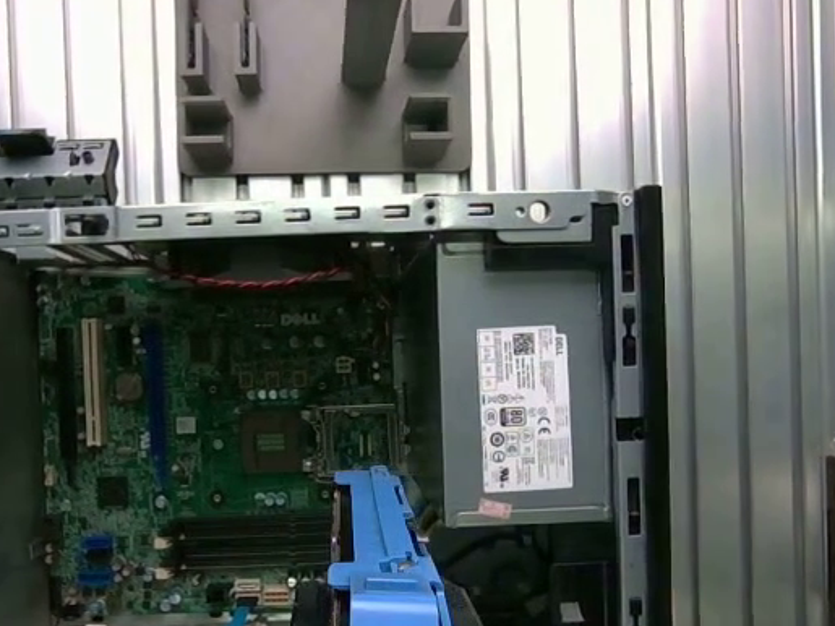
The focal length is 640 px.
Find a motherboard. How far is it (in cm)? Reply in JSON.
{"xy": [242, 437], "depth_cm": 44.3}
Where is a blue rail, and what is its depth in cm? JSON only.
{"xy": [380, 591], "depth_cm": 13.1}
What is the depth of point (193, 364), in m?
0.443
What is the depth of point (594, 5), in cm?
45.8
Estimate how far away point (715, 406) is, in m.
0.462
